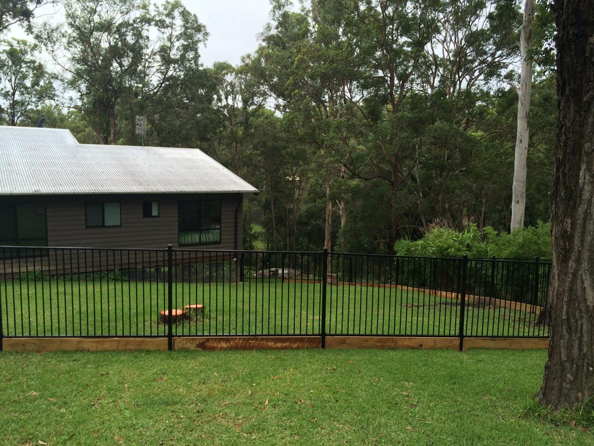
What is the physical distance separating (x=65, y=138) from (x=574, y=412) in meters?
20.1

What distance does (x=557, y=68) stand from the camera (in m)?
4.94

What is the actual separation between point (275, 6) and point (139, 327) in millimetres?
30991

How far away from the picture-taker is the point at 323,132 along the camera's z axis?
25.8 metres

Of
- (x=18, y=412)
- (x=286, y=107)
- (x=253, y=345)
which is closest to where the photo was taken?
(x=18, y=412)

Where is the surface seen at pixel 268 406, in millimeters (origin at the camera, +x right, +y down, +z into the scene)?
(-323, 2055, 4812)

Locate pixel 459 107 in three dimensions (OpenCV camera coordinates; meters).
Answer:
(7.75, -5.49, 20.48)

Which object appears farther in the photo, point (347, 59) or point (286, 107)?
point (286, 107)

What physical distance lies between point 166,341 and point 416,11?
20.0 meters

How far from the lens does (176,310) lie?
7.62 metres

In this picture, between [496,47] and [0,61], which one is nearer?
[496,47]

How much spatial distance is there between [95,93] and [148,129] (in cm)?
452

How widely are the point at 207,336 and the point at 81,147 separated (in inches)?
586

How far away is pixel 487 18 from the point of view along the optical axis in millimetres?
20641

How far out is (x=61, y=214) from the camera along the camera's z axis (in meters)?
15.1

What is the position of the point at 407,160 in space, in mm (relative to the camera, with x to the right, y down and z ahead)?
(6038, -3415, 23391)

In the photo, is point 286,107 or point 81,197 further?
point 286,107

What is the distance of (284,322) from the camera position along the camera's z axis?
8.58 m

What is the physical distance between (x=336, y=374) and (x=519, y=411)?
2.19 metres

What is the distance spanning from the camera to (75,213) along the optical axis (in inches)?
607

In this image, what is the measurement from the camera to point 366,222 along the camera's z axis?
81.3 feet

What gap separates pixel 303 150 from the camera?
32750 millimetres

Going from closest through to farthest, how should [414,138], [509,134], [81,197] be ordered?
[81,197] → [414,138] → [509,134]
